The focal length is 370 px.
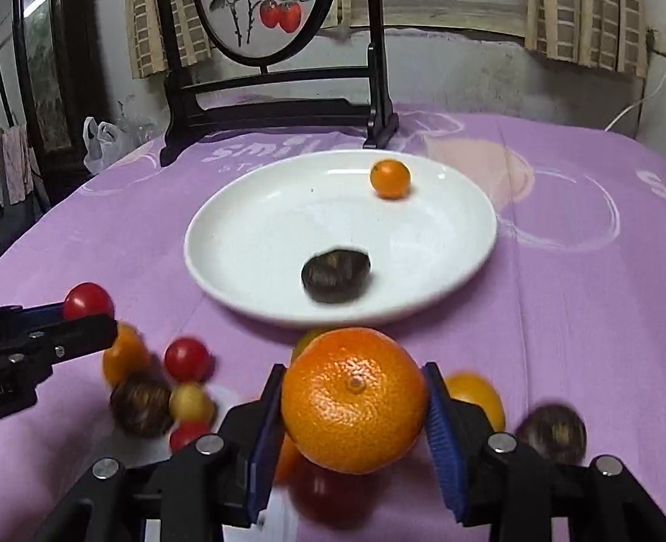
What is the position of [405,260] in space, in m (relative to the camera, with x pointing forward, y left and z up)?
(0.283, -0.056, 0.009)

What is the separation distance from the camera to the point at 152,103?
1.30m

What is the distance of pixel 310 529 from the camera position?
0.14m

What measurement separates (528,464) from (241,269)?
0.863 ft

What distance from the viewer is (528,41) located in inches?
27.43

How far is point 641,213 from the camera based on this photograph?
11.11 inches

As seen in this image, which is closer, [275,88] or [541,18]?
[541,18]

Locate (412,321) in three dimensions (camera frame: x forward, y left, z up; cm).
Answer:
(24.2, -5.3, -3.4)

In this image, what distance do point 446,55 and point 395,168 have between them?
0.80 metres

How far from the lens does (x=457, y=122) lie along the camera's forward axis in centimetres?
49.3

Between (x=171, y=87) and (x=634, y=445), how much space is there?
0.70 metres

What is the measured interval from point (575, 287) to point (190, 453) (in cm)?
26.9

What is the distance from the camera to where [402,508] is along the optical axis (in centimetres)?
14.8

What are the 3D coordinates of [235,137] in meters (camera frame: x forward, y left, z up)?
(0.566, 0.161, 0.219)

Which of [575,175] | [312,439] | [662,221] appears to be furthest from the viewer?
[575,175]

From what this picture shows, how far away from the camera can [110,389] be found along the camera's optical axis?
0.22 m

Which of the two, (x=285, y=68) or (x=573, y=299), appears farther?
(x=285, y=68)

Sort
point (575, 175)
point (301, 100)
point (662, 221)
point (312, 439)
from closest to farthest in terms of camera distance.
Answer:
1. point (312, 439)
2. point (662, 221)
3. point (575, 175)
4. point (301, 100)

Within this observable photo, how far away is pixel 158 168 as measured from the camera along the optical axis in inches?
20.84

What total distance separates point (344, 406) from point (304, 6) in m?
0.46

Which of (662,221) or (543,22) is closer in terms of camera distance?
(662,221)

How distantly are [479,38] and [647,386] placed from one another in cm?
100.0

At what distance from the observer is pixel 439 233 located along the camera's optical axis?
0.31 metres
